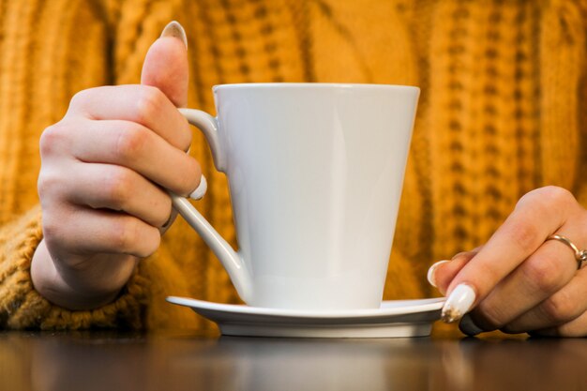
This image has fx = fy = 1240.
- Now find how far the white saucer at (321, 321) is from the mug handle at (196, 216). A rough figure will do.
- 9 centimeters
- From this vantage point, how far off is the mug rim at (315, 84)? A rough figure will do.
- 57 centimeters
- Camera-to-white ceramic mug range? A rough figure will do.
- 58 centimeters
- Estimate how far from the lens the point at (263, 128) is. A rough figure will do.
- 58 centimeters
- Give the depth of the white saucer relative to the camera. A rough figure will do.
- 57 centimeters
- Judging from the image, how far is the white ceramic mug at (308, 188) from the saucer rim at (317, 313)? A rough figure will do.
- 6 centimeters
